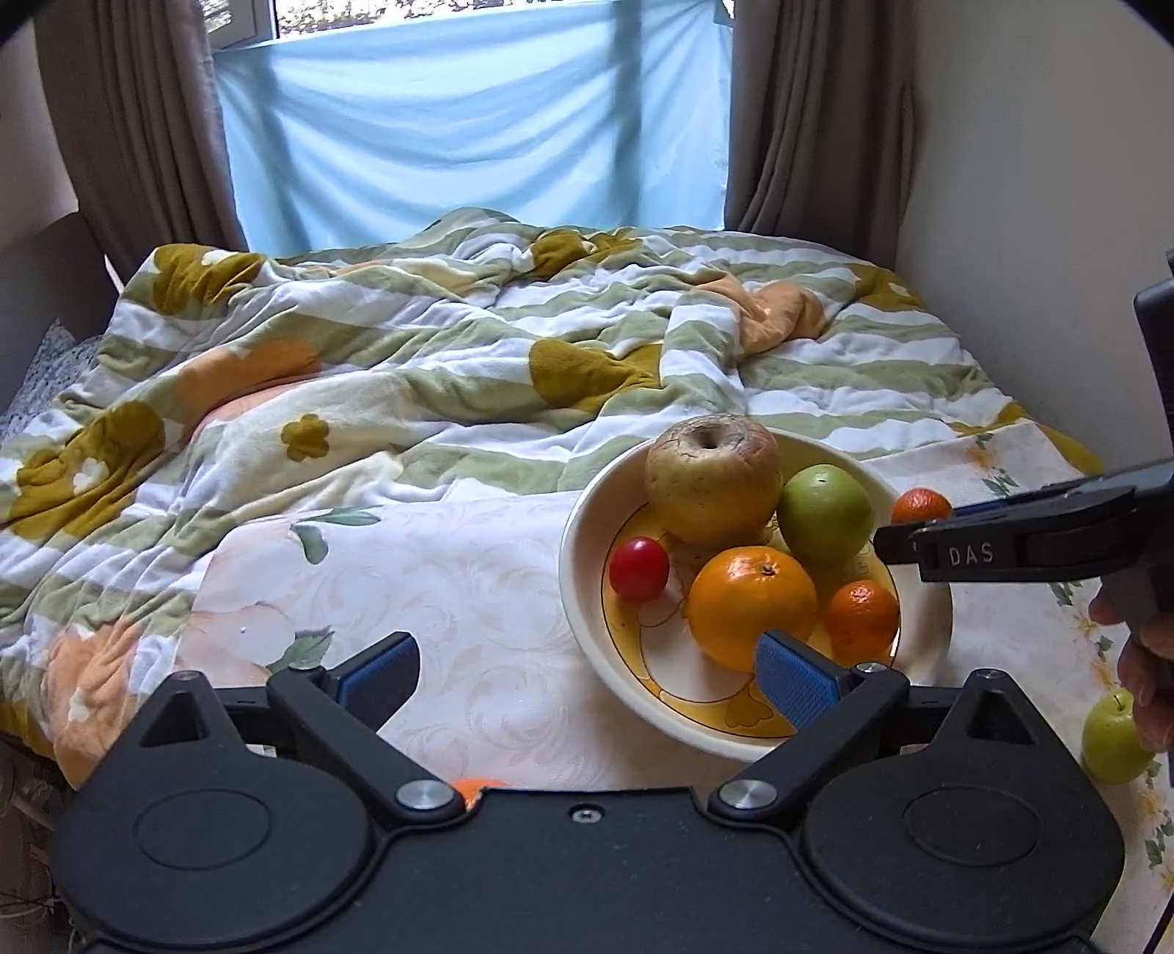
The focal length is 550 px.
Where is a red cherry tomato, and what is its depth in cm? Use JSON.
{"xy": [637, 571], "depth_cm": 24.7}
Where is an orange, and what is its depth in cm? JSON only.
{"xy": [748, 591], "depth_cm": 21.3}
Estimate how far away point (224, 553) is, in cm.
29.2
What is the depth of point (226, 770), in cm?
5.6
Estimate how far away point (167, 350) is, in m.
0.706
